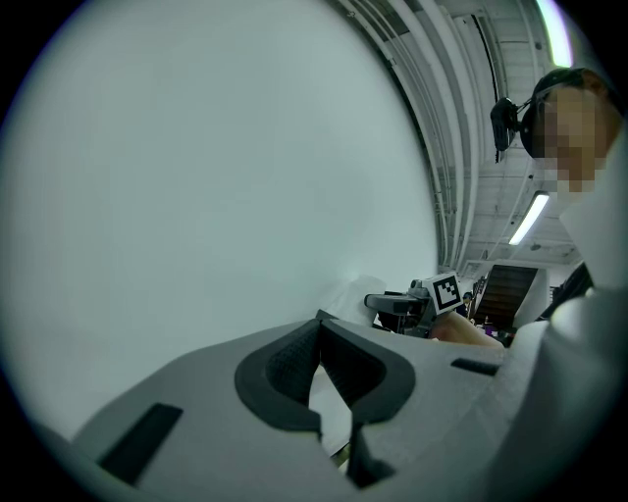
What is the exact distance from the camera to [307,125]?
214 mm

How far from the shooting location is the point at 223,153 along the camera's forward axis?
136 millimetres

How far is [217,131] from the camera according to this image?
126mm

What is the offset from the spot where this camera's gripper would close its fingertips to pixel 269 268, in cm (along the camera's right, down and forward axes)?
(-6.9, -2.9, 8.0)

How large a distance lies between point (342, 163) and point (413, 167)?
2.726 ft

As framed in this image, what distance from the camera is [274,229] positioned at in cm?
19.2

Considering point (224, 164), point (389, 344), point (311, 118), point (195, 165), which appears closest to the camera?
point (389, 344)

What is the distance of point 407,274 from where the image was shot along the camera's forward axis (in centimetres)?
73.5

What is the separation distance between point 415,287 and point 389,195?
336 millimetres

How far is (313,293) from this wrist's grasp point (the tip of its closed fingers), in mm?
141

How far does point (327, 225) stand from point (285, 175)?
0.11 metres

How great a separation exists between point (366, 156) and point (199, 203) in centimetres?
40.1

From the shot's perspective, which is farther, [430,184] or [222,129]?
[430,184]

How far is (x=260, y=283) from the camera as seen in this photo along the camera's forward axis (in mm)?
183

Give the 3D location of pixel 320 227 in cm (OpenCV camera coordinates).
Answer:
(0.8, -3.7, 25.1)

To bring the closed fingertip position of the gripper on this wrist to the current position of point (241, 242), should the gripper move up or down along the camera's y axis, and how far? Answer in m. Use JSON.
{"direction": "up", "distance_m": 0.061}

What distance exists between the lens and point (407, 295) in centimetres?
27.7

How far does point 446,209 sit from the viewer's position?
5.073ft

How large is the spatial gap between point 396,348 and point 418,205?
42.64 inches

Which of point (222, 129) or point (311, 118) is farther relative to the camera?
point (311, 118)

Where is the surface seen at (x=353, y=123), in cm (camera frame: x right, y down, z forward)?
(9.9, -33.0, 31.0)

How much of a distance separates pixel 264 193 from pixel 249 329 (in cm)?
18.0

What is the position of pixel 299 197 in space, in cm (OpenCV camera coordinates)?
(-2.4, -7.9, 21.7)

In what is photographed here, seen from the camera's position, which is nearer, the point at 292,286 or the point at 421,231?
the point at 292,286

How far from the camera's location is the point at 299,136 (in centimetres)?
20.6

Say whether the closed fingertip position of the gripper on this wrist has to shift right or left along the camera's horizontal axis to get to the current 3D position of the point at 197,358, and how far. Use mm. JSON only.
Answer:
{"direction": "left", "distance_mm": 67}

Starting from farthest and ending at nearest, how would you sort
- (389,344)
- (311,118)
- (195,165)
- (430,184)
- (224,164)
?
(430,184) > (311,118) > (224,164) > (195,165) > (389,344)
